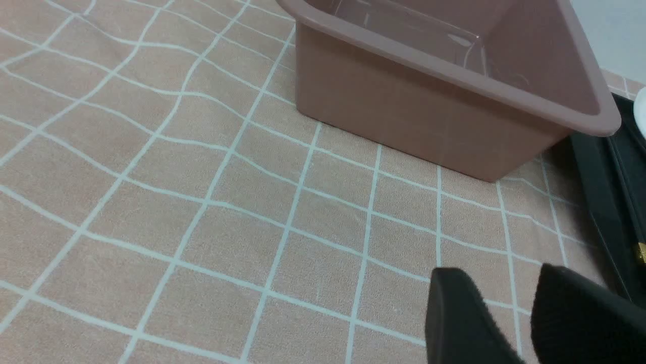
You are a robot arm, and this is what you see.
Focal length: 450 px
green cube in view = No.
box (x, y) = [404, 116]
pixel [186, 287] range from camera (cm) = 22
